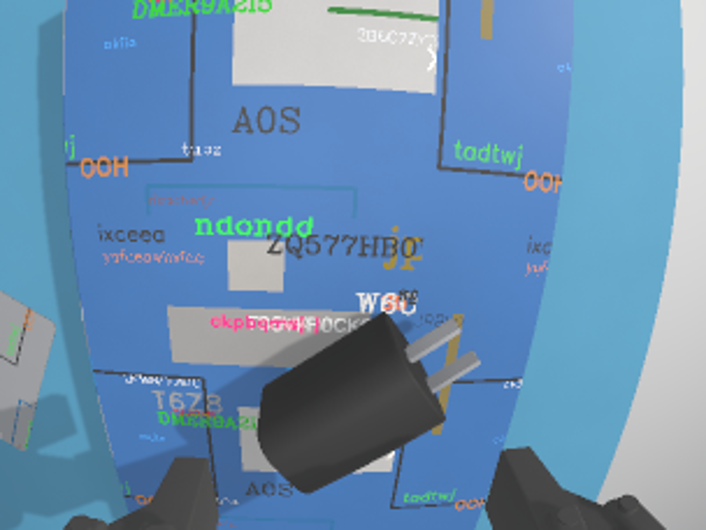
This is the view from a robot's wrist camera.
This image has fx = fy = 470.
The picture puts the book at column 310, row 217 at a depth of 139 mm.
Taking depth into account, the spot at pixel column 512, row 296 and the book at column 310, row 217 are 72 mm apart.
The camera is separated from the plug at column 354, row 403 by 118 mm.
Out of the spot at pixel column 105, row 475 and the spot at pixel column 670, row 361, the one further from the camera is the spot at pixel column 670, row 361.
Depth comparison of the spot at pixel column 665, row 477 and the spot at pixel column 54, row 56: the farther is the spot at pixel column 665, row 477.
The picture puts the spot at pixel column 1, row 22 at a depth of 126 mm.
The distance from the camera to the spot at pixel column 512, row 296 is 154 mm.
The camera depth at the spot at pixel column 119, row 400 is 153 mm.
